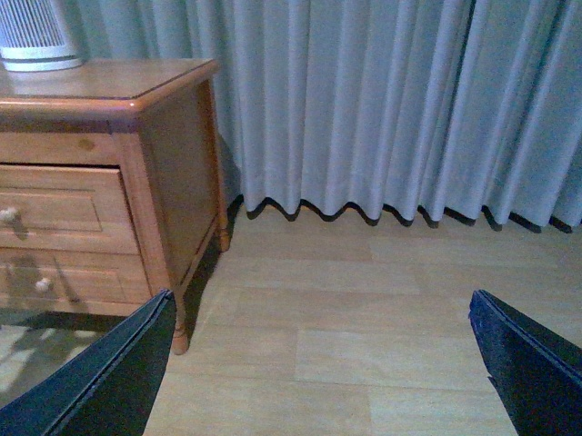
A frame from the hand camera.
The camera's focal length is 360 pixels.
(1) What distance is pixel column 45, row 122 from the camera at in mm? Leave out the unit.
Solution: 462
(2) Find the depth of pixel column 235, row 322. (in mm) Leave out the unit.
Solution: 803
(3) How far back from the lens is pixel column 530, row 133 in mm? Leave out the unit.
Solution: 962
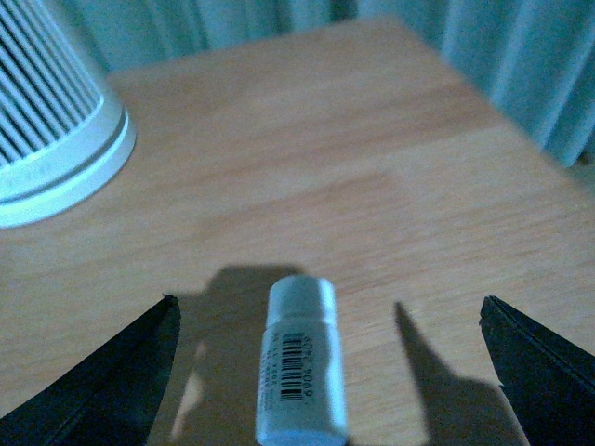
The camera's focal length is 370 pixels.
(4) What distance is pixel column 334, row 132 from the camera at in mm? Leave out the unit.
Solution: 240
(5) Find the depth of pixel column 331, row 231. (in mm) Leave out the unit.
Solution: 187
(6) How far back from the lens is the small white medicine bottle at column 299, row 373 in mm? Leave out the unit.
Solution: 106
